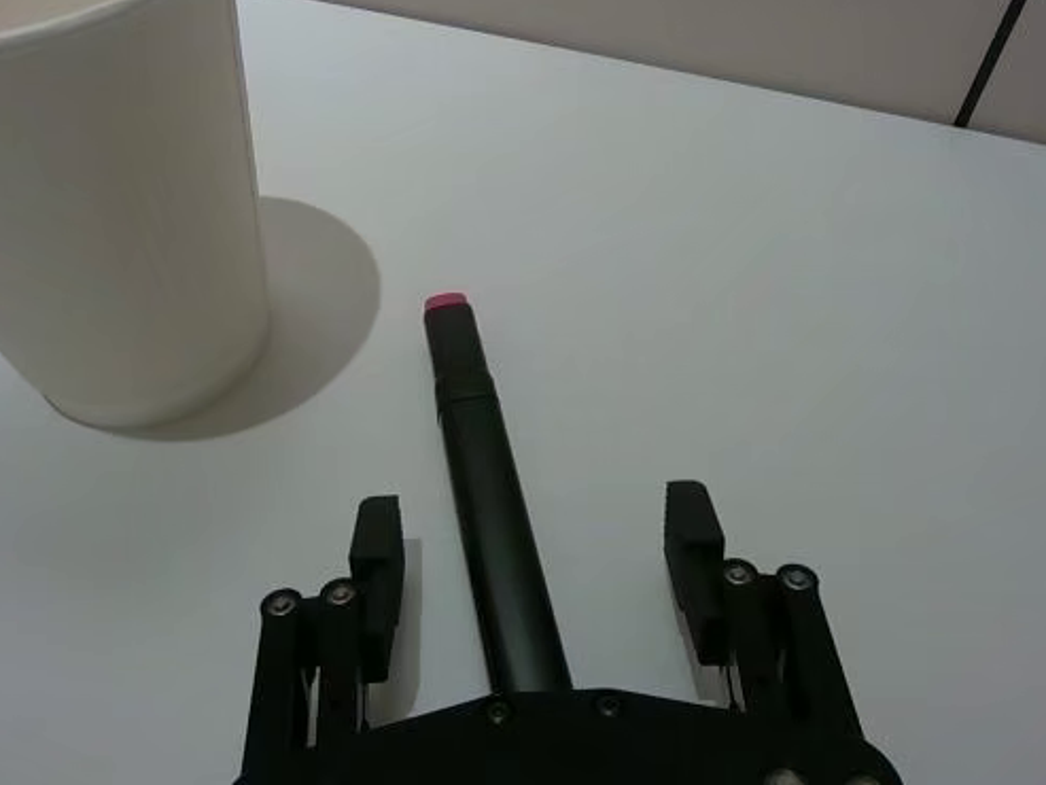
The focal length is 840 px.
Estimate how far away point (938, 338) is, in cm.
25.7
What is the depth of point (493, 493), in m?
0.19
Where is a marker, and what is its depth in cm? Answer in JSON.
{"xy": [523, 646], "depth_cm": 17.0}
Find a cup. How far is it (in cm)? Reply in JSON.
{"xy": [45, 128], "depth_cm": 14.1}
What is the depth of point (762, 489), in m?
0.22
